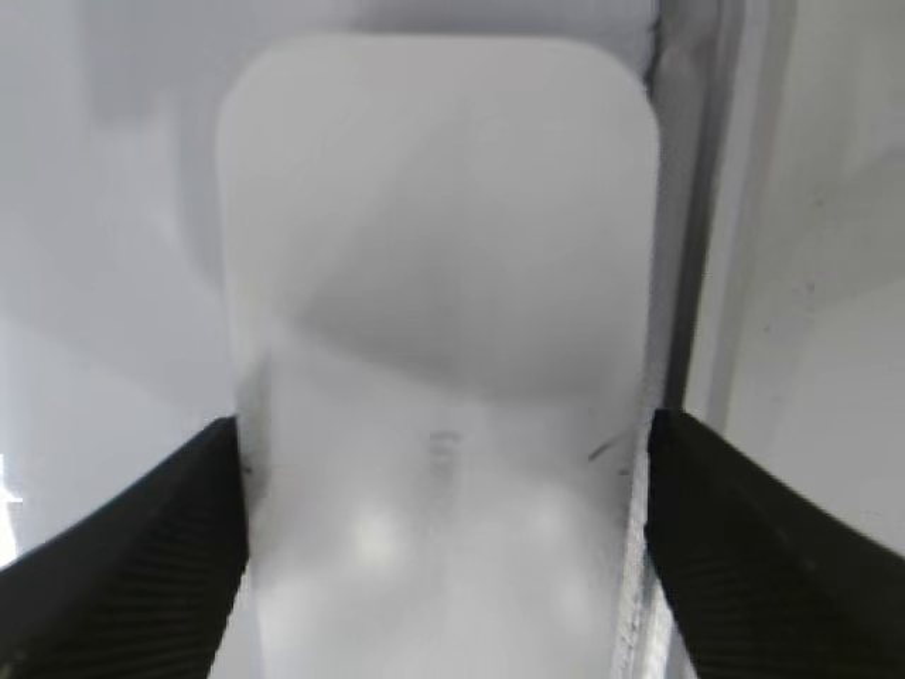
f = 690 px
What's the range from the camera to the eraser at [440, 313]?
102 mm
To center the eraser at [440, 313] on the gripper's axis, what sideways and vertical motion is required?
left by 1 mm / up by 31 mm
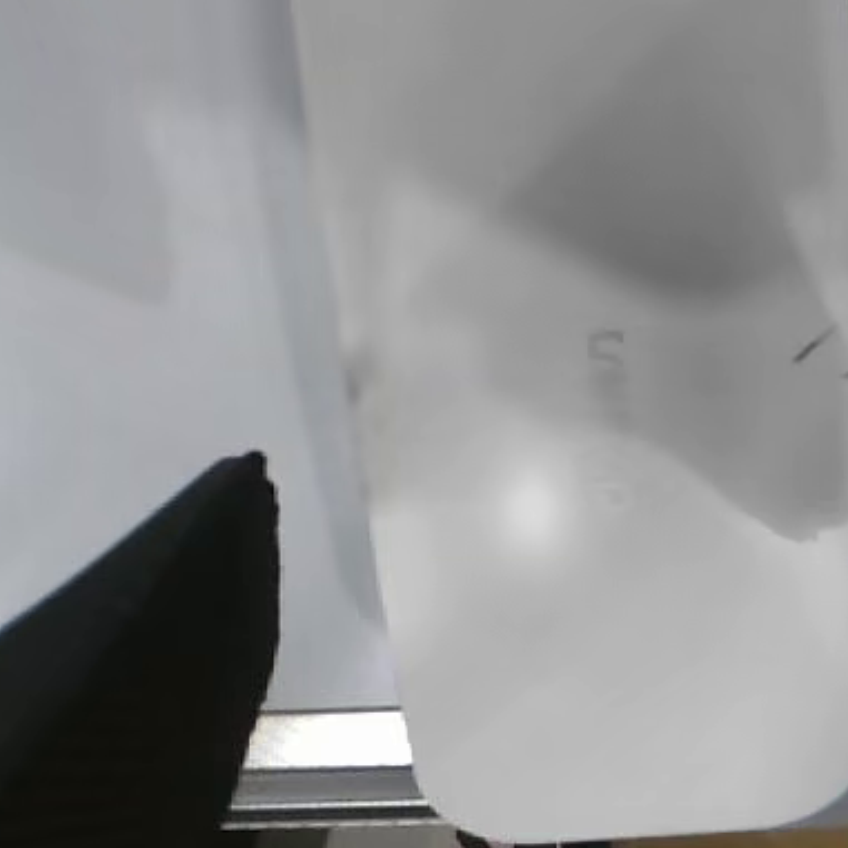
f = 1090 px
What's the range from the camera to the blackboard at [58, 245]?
158 mm
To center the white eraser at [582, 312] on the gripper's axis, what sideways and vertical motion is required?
right by 2 mm / up by 20 mm
